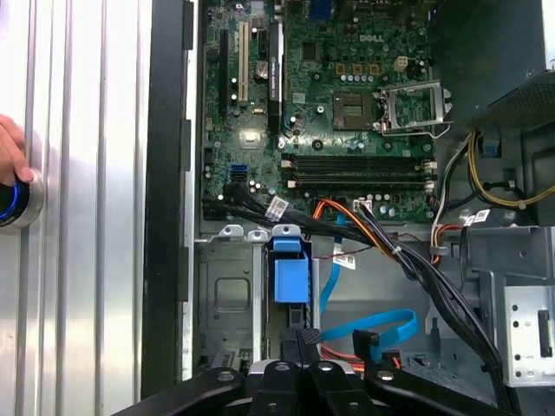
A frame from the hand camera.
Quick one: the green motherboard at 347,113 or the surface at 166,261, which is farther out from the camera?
the green motherboard at 347,113
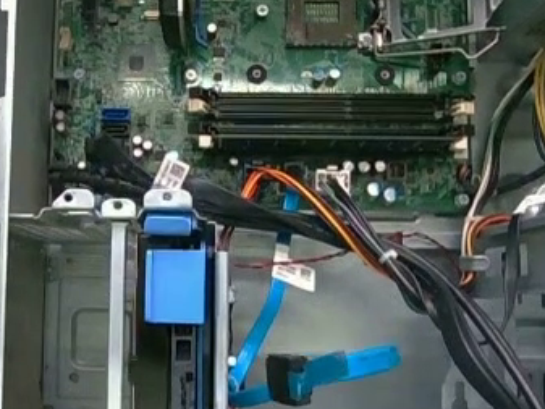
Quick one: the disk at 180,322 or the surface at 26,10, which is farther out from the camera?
the surface at 26,10
